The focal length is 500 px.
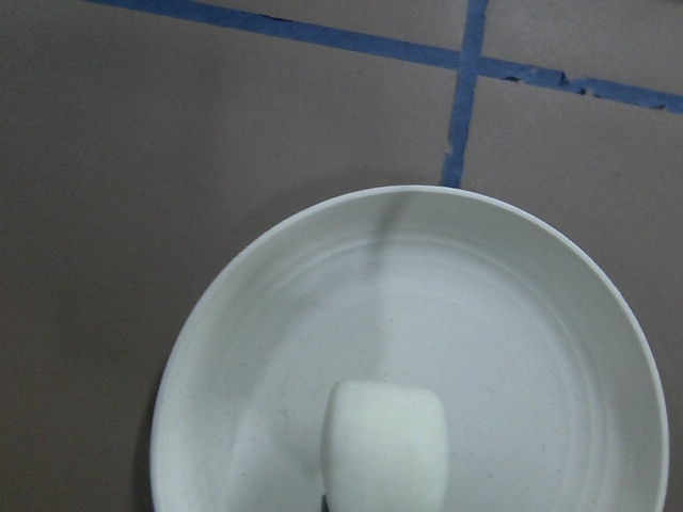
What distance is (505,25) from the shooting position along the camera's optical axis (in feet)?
0.803

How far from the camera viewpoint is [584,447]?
21.4 cm

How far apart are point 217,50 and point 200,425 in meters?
0.168

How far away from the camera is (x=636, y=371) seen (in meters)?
0.203

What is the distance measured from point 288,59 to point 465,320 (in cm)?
14.7

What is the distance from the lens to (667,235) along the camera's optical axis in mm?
236

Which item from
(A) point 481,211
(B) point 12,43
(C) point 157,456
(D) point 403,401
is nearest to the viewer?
(D) point 403,401

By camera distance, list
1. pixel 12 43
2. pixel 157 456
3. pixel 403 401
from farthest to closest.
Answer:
pixel 12 43
pixel 157 456
pixel 403 401

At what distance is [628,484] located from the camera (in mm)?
204

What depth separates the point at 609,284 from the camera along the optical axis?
0.662 feet

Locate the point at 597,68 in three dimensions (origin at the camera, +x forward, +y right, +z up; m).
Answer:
(0.245, 0.126, 0.094)

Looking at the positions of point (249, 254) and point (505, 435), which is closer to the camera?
point (249, 254)

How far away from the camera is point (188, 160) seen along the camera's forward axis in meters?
0.226

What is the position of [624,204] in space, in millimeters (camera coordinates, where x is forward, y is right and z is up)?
(236, 135, 26)

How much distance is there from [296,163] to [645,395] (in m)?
0.177

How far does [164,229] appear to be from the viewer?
0.222 m

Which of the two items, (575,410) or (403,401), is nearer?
(403,401)

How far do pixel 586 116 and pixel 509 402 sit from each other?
0.142m

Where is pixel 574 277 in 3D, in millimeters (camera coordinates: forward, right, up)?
(208, 97, -8)

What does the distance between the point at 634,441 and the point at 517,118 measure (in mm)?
151

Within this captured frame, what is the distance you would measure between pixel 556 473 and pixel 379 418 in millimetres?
116

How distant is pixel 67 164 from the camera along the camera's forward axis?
22.3cm

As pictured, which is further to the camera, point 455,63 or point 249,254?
point 455,63
